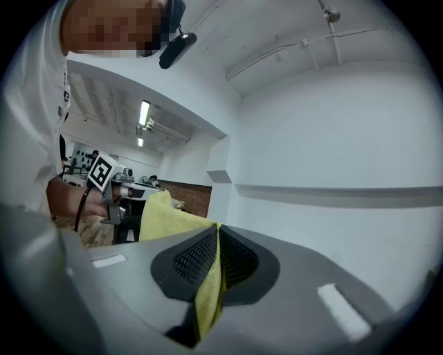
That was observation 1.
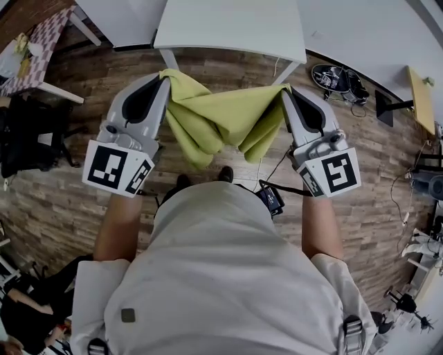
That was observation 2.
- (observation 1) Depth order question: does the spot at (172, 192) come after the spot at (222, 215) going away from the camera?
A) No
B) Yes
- B
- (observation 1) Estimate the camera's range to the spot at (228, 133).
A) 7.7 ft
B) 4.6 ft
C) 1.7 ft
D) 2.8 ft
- B
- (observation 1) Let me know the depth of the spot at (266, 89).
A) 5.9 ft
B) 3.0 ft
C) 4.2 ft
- C
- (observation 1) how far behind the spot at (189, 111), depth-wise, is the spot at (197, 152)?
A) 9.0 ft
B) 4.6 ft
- B
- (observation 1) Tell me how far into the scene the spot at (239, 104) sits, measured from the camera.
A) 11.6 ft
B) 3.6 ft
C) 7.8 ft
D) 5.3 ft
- D
